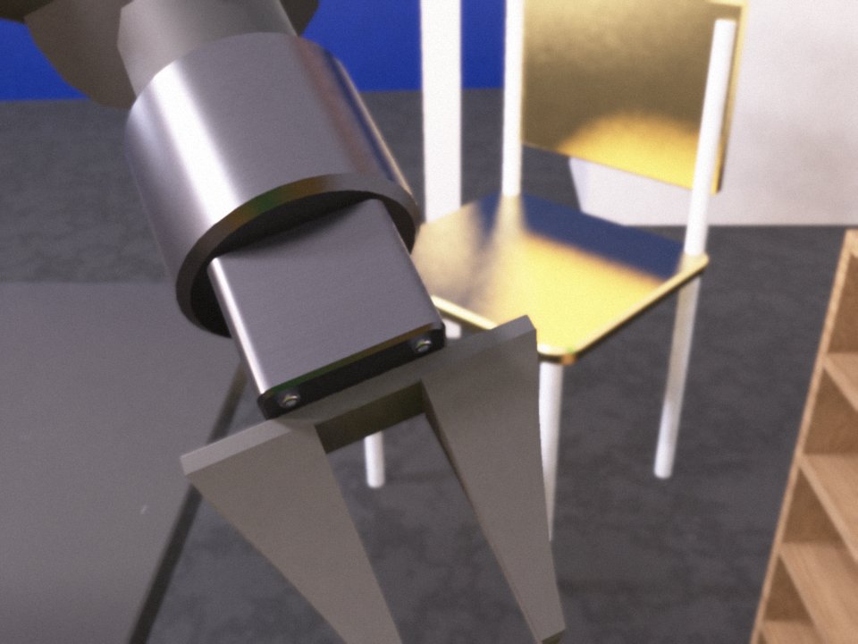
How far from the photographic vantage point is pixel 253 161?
0.224 metres

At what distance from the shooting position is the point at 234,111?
0.232 meters

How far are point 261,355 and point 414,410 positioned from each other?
0.045 metres

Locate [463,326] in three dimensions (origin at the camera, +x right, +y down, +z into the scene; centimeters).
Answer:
(5.0, 0.7, 131.9)

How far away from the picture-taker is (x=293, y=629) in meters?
1.398

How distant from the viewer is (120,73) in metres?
0.289

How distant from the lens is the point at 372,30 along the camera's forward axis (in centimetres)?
377.8

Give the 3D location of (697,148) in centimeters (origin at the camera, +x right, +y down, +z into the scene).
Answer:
(41.3, -26.6, 139.4)

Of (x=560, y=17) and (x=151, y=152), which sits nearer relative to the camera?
(x=151, y=152)

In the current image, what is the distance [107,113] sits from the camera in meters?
3.705

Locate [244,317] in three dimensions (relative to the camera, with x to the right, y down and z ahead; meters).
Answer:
(-0.044, -0.001, 0.217)

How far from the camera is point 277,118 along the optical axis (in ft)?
0.758

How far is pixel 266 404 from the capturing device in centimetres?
21.2

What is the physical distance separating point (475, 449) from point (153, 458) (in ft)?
1.637

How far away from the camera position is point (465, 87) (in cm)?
390.7

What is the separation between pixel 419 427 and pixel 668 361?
60.0cm

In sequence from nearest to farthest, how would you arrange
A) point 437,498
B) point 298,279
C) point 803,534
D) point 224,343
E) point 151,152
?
point 298,279 → point 151,152 → point 224,343 → point 803,534 → point 437,498

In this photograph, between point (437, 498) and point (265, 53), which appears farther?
point (437, 498)

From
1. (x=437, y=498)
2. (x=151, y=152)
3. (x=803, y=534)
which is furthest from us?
(x=437, y=498)

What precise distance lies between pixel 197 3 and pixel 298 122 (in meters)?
0.062

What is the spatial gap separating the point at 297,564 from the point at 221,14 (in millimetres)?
157

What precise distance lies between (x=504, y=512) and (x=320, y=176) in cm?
9.2

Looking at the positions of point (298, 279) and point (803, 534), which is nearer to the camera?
point (298, 279)
